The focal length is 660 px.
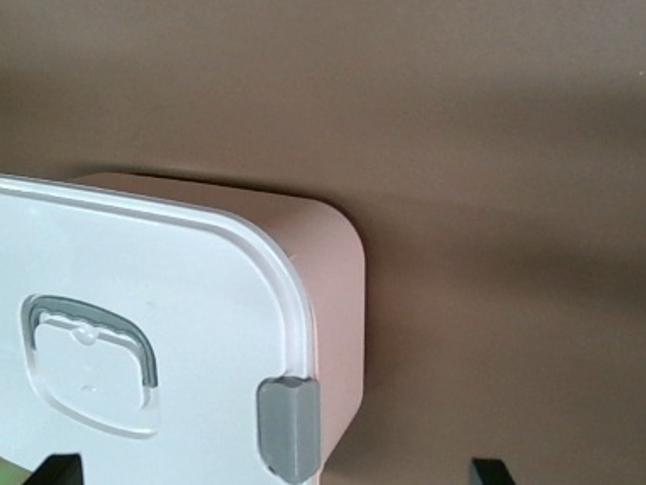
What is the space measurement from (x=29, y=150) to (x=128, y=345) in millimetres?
311

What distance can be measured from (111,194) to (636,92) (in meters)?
0.320

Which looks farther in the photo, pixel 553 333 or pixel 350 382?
pixel 350 382

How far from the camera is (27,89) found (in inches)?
24.08

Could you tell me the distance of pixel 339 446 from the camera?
57.3cm

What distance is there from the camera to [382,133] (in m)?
0.463

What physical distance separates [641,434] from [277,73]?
362mm

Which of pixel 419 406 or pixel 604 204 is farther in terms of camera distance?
pixel 419 406

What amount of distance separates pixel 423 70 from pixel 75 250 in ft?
0.836

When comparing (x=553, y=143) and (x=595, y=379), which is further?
(x=595, y=379)

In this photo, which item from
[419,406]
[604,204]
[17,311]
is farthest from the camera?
[419,406]

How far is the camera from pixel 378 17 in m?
0.438

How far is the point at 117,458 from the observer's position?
18.10 inches

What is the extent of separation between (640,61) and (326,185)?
226mm

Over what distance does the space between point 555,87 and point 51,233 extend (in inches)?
13.05

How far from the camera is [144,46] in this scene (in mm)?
534

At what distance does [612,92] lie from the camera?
1.271 feet

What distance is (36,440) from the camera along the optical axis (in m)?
0.501

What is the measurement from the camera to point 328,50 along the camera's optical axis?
0.462m

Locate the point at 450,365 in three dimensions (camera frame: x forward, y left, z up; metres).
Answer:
(0.497, -0.096, -0.093)

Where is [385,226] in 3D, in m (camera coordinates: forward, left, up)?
(0.485, -0.046, 0.012)

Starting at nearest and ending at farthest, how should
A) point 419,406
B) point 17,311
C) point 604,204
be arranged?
point 604,204 < point 17,311 < point 419,406

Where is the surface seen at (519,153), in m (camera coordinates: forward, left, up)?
(0.423, -0.127, 0.058)
